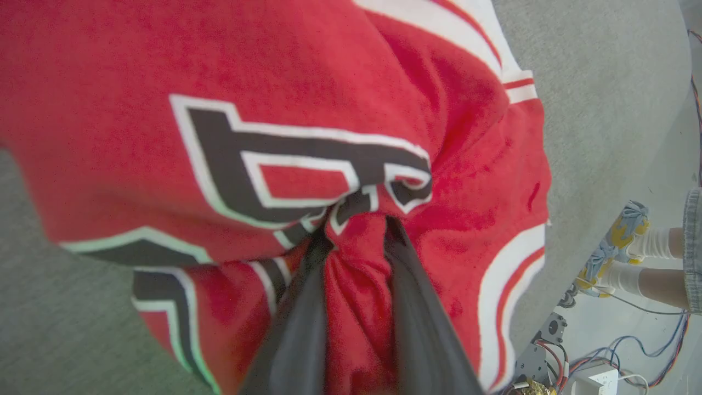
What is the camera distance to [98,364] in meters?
0.075

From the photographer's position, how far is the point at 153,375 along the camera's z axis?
0.081 meters

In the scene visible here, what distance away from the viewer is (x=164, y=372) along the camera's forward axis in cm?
8.3

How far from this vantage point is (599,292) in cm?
107.0

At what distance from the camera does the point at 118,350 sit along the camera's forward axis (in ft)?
0.252
